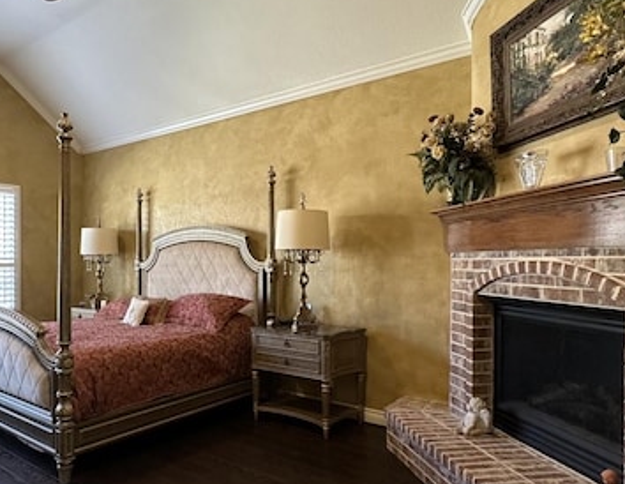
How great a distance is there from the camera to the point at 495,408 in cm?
304

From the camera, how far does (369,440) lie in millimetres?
3651

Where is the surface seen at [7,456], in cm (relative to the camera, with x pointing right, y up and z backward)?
(-214, -150, -302)

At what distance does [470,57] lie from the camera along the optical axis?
3.79 metres

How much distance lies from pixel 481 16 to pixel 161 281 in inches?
153

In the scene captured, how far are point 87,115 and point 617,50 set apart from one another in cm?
579

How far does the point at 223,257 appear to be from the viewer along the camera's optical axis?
15.9ft

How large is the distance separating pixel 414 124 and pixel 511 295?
1718 millimetres

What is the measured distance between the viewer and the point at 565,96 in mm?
2624

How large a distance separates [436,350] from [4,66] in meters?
5.88

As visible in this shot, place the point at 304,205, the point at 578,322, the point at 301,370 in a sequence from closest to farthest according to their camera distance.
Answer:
the point at 578,322 → the point at 301,370 → the point at 304,205

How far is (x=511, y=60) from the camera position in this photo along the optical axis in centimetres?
308

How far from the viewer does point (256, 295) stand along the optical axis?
180 inches

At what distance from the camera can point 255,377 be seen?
160 inches

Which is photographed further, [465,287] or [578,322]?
[465,287]

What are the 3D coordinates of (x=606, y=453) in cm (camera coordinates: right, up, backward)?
(132, -98, -233)

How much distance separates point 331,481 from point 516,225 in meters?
1.85

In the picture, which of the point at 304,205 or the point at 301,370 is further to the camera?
the point at 304,205

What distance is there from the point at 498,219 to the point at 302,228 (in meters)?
1.58

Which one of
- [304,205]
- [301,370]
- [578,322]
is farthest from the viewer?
[304,205]

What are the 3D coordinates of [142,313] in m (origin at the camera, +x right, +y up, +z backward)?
(-1.65, -0.69, -4.38)

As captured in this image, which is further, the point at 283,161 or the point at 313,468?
the point at 283,161

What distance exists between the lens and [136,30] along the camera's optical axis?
4.62 meters
